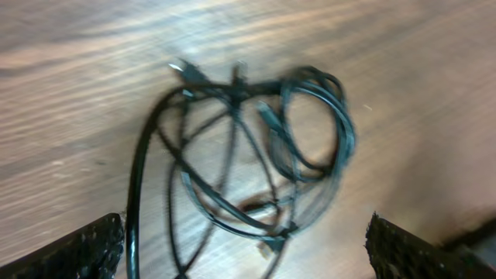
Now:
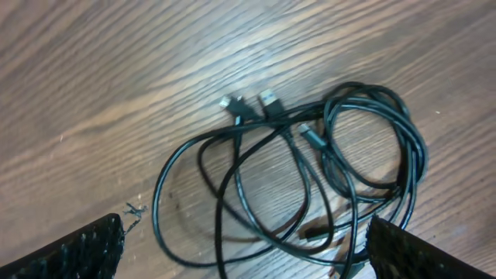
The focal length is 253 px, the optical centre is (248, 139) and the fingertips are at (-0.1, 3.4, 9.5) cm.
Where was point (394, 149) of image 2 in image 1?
[329, 136]
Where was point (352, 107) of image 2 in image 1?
[306, 92]
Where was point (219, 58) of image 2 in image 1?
[171, 14]
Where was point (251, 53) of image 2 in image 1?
[210, 18]
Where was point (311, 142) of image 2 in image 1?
[269, 123]
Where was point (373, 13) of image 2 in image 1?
[332, 5]
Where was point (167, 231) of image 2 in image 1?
[92, 202]
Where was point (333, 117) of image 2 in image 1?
[290, 99]
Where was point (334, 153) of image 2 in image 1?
[287, 135]
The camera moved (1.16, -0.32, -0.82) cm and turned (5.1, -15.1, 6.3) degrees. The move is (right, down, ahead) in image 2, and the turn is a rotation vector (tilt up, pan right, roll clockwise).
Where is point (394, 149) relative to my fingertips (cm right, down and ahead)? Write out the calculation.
In image 1: (329, 136)
Lens distortion: small
Without the rotation = (329, 136) rotated by (-5.1, 15.1, -6.3) degrees = (412, 146)
Parallax in x = 412 - 394 = 18 px
Pixels from centre = 412 - 248 = 164 px
Depth = (focal length * move right - pixels from centre * move ahead) / parallax = (253 * 1.16 - 164 * (-0.82)) / 18 = (293.48 - (-134.48)) / 18 = 427.96 / 18 = 23.8 cm
Right of the camera = (x - centre x) * depth / focal length = (394 - 248) * 23.8 / 253 = 13.7 cm
Down from the camera = (y - centre y) * depth / focal length = (149 - 139) * 23.8 / 253 = 0.9 cm
From the fingertips = (right, down, depth) - fingertips = (13.7, 0.9, 23.8) - (-0.1, 3.4, 9.5) = (13.8, -2.5, 14.3) cm
Between the fingers? no
